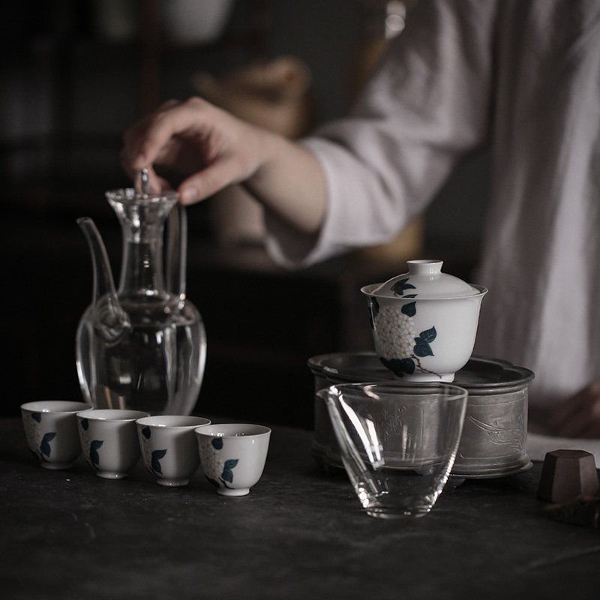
> The clear glass pitcher located at (141, 314) and the clear glass teacup located at (397, 442): which is further from the camera?
the clear glass pitcher
> What is the depth value of the pewter container located at (481, 417)?
104.6 cm
> farther from camera: the tea tray lid located at (468, 376) than point (494, 321)? True or false?
false
> is the gaiwan lid located at (424, 284) further away than 200 cm from cam
True or false?
false
> am i right that point (408, 286) is further from camera than point (262, 169)
True or false?
false
